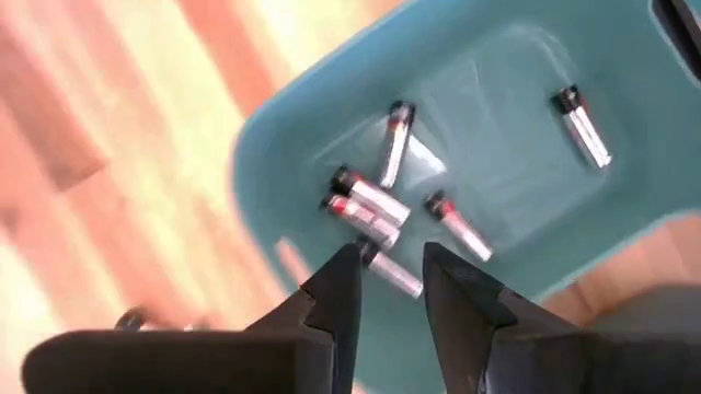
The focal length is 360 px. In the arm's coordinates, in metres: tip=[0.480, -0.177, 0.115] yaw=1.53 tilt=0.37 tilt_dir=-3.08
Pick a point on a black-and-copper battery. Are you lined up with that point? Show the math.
Black-and-copper battery: at (348, 209)
Where the gripper would land: (380, 234)
Gap right in the image ≈ -0.019 m
Gap up in the image ≈ 0.015 m
Image right, in the arm's axes = (cos(yaw), sin(yaw)) = (cos(1.53), sin(1.53)) = (0.041, 0.999)
Image up, in the arm's axes = (-sin(yaw), cos(yaw)) = (-0.999, 0.041)
Move = gap right * image right + gap up * image up = -0.019 * (0.041, 0.999) + 0.015 * (-0.999, 0.041) = (-0.016, -0.018) m
Target = tip + move = (0.480, -0.177) + (-0.016, -0.018) = (0.464, -0.195) m
Length of the move = sqrt((-0.016)^2 + (-0.018)^2) = 0.024 m
Lined up (within 0.02 m)? 0.024 >= 0.02, so no
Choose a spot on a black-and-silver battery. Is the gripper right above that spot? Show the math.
Black-and-silver battery: at (439, 206)
Where the gripper would land: (380, 234)
Gap right in the image ≈ 0.034 m
Gap up in the image ≈ 0.016 m
Image right, in the arm's axes = (cos(yaw), sin(yaw)) = (cos(1.53), sin(1.53)) = (0.041, 0.999)
Image up, in the arm's axes = (-sin(yaw), cos(yaw)) = (-0.999, 0.041)
Move = gap right * image right + gap up * image up = 0.034 * (0.041, 0.999) + 0.016 * (-0.999, 0.041) = (-0.015, 0.035) m
Target = tip + move = (0.480, -0.177) + (-0.015, 0.035) = (0.465, -0.142) m
Length of the move = sqrt((-0.015)^2 + 0.035^2) = 0.038 m
Lined up (within 0.02 m)? 0.038 >= 0.02, so no
